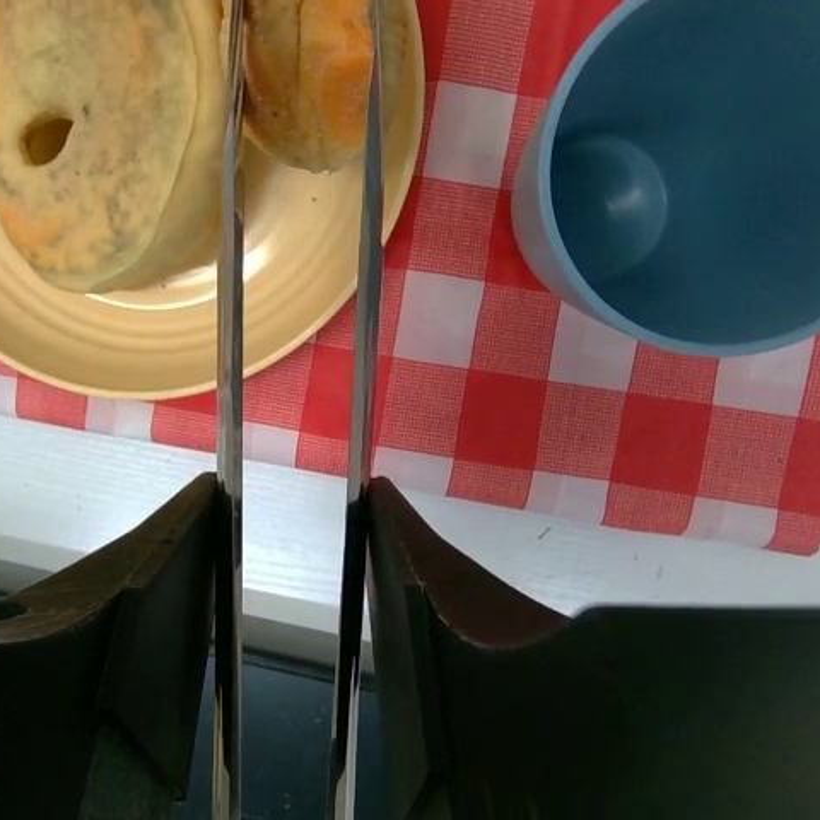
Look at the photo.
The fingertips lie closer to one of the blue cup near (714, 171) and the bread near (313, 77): the bread.
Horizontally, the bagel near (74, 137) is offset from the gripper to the left.
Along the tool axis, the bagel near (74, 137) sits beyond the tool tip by 11.3 centimeters.
